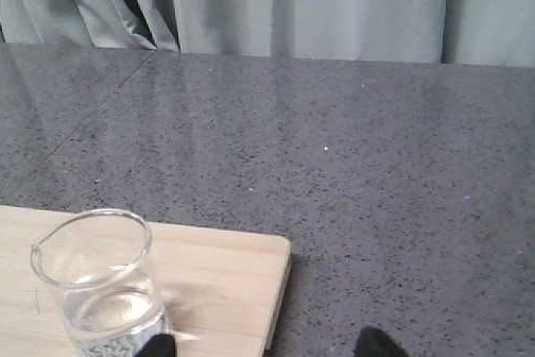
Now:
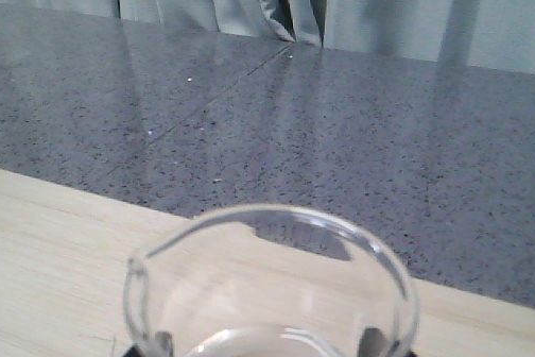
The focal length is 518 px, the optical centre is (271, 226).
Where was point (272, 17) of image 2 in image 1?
[134, 32]
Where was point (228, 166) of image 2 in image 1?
[105, 169]
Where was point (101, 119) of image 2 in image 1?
[4, 144]
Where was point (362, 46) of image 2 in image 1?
[210, 48]
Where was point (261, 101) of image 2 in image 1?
[129, 111]
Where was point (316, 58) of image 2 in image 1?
[174, 65]
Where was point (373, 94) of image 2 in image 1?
[215, 93]
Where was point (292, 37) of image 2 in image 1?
[154, 46]
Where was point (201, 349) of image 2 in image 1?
[77, 280]
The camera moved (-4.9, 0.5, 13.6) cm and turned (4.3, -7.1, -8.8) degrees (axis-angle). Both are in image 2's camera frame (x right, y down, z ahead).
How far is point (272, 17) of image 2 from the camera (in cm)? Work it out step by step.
Same point in image 1: (134, 32)
Lens distortion: small
With the camera's turn undone = (134, 32) rotated by (-4.3, 7.1, 8.8) degrees = (230, 66)
Shift in y = 66 − 17 = 49 px
Pixels from centre = 66 − 226 = -160 px
Depth = (focal length × move down − pixels from centre × move ahead) / shift = (518 × 0.5 − (-160) × 13.6) / 49 = (259 − (-2176)) / 49 = 2435 / 49 = 49.7 cm
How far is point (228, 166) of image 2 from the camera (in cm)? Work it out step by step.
Same point in image 1: (105, 169)
Lens distortion: small
With the camera's turn undone = (105, 169) rotated by (-4.3, 7.1, 8.8) degrees = (181, 190)
Shift in x = 181 − 228 = -47 px
Pixels from centre = 181 − 271 = -90 px
Depth = (focal length × move right − pixels from centre × move ahead) / shift = (518 × (-4.9) − (-90) × 13.6) / (-47) = (-2538.2 − (-1224)) / (-47) = -1314.2 / (-47) = 28.0 cm
